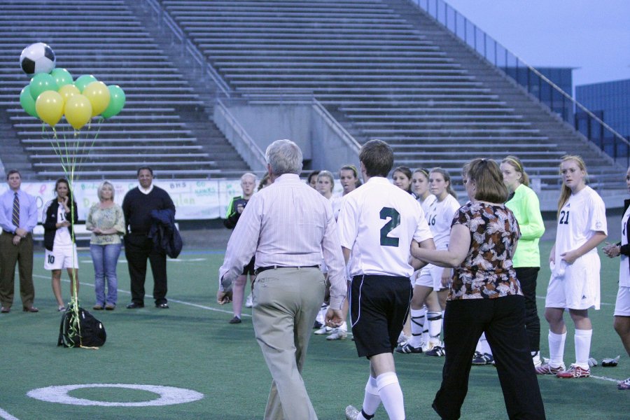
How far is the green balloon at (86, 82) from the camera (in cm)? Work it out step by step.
Opposite edges: (76, 87), (93, 75)
Real size ≈ 25.8 cm
Apparent size = √((93 - 76)² + (87 - 75)²) = 21 px
Focal length ≈ 920 px
Distance = focal length × real size / apparent size = 920 × 25.8 / 21 = 1130.3 cm
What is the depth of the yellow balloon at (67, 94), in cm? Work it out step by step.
Opposite edges: (63, 100), (79, 89)
Real size ≈ 24.1 cm
Apparent size = √((79 - 63)² + (100 - 89)²) = 19 px
Distance = focal length × real size / apparent size = 920 × 24.1 / 19 = 1166.9 cm
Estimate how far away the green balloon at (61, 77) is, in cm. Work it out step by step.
Opposite edges: (56, 68), (66, 84)
Real size ≈ 24.9 cm
Apparent size = √((66 - 56)² + (84 - 68)²) = 19 px
Distance = focal length × real size / apparent size = 920 × 24.9 / 19 = 1205.7 cm
